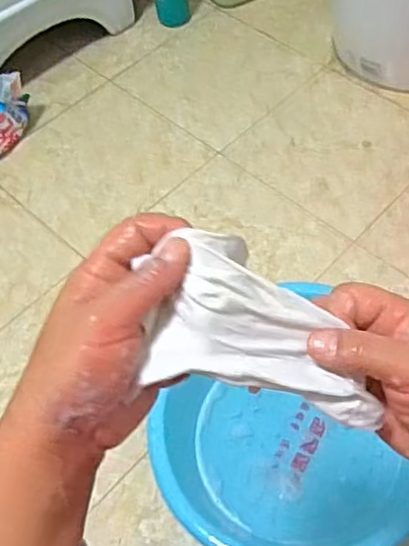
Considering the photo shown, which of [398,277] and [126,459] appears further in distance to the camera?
[398,277]

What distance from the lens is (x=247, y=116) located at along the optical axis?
1.205 m

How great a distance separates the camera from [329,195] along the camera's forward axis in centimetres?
108.6

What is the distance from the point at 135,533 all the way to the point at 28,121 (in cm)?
78.4

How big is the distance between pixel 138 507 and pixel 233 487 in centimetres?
12.6

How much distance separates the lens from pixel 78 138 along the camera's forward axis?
4.031 ft

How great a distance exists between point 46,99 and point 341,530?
95.2cm

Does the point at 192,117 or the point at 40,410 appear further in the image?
the point at 192,117

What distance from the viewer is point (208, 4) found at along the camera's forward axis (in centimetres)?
138.8

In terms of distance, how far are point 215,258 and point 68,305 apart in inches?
2.91

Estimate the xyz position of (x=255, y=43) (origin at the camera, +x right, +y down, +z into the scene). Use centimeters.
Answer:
(10.6, -47.3, 129.8)

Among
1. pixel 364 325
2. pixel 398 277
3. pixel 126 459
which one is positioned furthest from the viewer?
pixel 398 277

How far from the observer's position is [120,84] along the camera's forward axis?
1.274 m

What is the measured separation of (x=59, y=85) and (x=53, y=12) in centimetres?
13.6

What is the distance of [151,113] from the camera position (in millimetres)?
1228

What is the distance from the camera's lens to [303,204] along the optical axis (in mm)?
1083

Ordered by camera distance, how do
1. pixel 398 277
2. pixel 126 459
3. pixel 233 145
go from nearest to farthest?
pixel 126 459 → pixel 398 277 → pixel 233 145

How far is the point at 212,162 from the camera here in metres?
1.159

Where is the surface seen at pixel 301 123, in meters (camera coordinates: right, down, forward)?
(0.182, -0.281, 1.181)

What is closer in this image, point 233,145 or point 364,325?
point 364,325

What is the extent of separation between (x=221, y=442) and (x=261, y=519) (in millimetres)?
113

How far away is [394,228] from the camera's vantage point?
3.384ft

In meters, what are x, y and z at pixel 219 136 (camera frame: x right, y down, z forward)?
(0.029, -0.254, 1.184)
